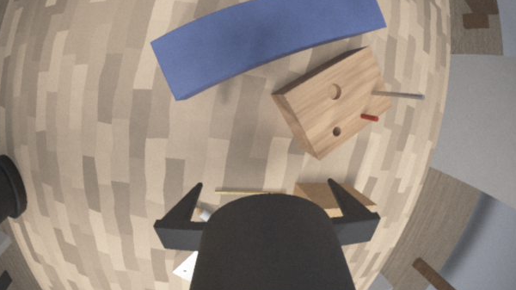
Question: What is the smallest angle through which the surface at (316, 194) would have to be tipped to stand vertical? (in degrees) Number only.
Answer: 0

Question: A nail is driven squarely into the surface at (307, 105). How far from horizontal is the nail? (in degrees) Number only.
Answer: 90

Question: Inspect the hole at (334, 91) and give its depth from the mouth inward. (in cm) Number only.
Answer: 0.7

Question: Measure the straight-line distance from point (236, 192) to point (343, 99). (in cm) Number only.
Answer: 13.0

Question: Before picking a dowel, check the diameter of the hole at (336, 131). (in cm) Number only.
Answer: 0.9

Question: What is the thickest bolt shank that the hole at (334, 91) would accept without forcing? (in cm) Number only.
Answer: 1.3

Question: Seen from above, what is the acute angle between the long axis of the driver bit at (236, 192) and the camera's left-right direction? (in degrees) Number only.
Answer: 7

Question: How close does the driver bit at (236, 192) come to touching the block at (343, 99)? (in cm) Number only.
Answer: 4.7

